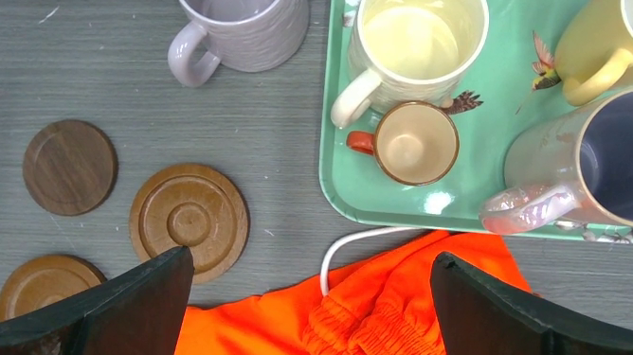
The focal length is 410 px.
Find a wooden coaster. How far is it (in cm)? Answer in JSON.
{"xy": [189, 208], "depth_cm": 37.3}
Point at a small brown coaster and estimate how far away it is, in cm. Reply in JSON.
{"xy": [52, 275], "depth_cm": 37.6}
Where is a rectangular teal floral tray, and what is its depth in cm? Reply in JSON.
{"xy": [535, 6], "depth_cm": 36.2}
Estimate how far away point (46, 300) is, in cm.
37.8
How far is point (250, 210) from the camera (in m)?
0.377
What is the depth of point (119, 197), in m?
0.383
